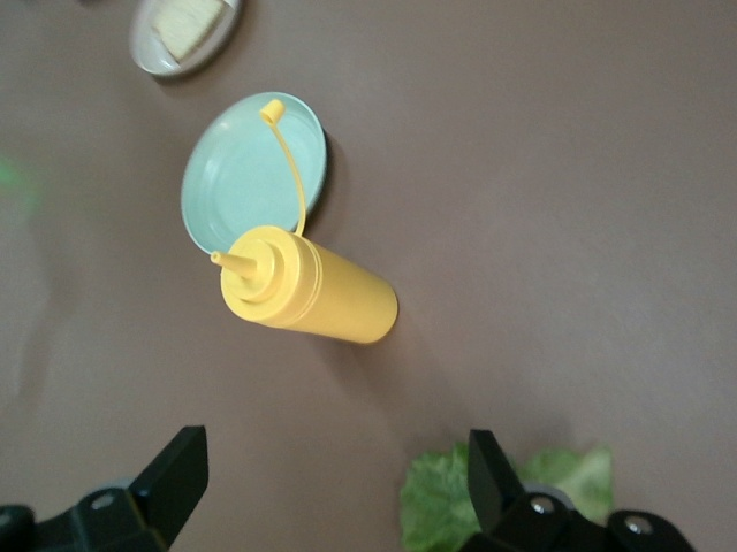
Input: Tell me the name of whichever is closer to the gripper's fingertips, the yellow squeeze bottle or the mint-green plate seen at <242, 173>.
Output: The yellow squeeze bottle.
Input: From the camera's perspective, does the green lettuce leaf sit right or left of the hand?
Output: Right.
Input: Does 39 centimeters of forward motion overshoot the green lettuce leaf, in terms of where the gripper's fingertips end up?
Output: Yes.
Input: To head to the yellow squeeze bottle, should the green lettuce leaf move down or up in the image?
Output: Up.
